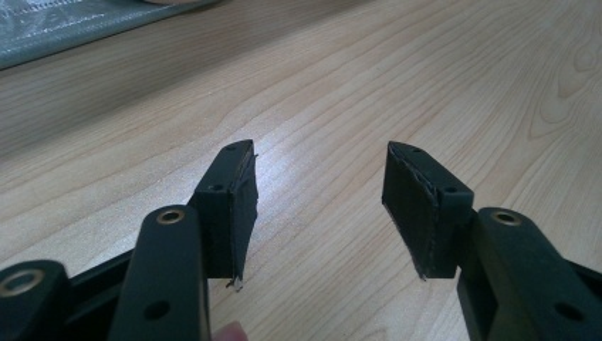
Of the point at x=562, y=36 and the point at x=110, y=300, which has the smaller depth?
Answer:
the point at x=110, y=300
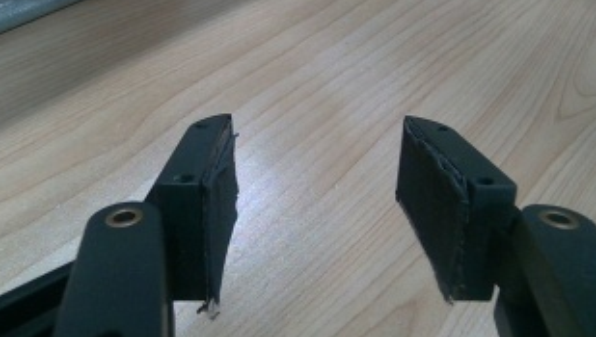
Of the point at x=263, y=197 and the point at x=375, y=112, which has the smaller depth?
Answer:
the point at x=263, y=197
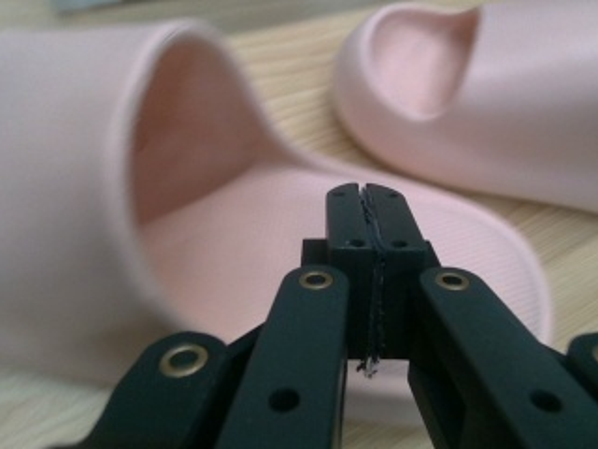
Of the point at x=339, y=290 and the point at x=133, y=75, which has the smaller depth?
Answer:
the point at x=339, y=290
